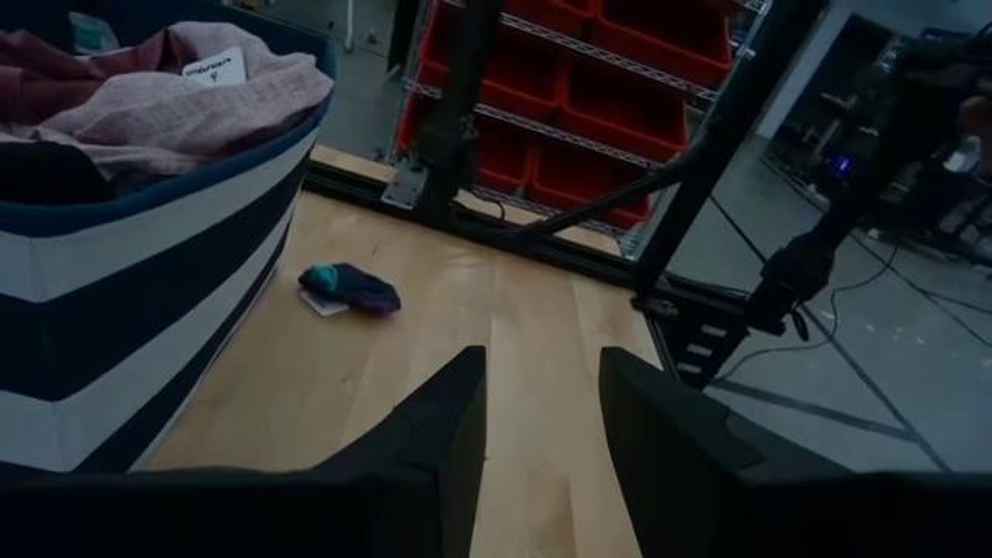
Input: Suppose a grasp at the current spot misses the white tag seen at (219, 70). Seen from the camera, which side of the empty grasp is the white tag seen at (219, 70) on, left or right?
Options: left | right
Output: left
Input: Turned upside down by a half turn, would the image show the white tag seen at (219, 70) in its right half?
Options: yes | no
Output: yes
